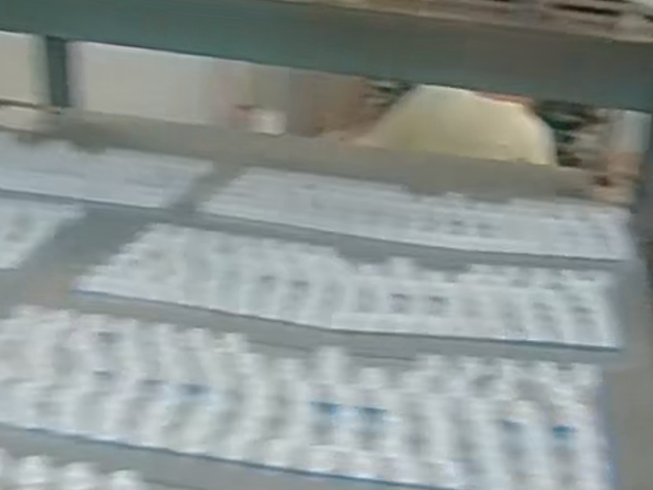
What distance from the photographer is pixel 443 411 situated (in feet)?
1.246

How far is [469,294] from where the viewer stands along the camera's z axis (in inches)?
19.59

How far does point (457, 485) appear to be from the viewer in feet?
1.081

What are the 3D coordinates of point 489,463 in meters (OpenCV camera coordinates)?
(0.061, 0.081, 0.341)

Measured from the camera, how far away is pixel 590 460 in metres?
0.342

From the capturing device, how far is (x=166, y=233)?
0.571 meters

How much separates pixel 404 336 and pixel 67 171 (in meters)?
0.325

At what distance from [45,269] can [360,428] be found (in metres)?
0.222

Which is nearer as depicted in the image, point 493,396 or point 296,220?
point 493,396

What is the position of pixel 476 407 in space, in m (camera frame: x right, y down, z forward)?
(0.062, 0.067, 0.382)

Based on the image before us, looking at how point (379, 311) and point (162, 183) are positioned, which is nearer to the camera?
point (379, 311)

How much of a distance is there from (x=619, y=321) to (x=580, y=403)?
0.095m

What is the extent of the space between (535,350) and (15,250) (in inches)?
11.44

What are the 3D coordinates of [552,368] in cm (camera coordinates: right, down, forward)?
(10.1, 5.5, 41.0)

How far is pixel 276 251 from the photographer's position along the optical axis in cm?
55.2

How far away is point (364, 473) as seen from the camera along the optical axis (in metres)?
0.337

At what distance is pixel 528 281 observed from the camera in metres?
0.517

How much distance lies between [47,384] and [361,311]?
0.520 ft

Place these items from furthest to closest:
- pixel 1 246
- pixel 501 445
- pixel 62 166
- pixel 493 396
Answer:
1. pixel 62 166
2. pixel 1 246
3. pixel 493 396
4. pixel 501 445

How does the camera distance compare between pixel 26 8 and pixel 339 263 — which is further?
pixel 26 8

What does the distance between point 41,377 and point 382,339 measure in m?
0.153

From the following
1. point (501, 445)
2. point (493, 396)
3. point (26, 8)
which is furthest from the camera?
point (26, 8)

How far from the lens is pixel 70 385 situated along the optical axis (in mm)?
391
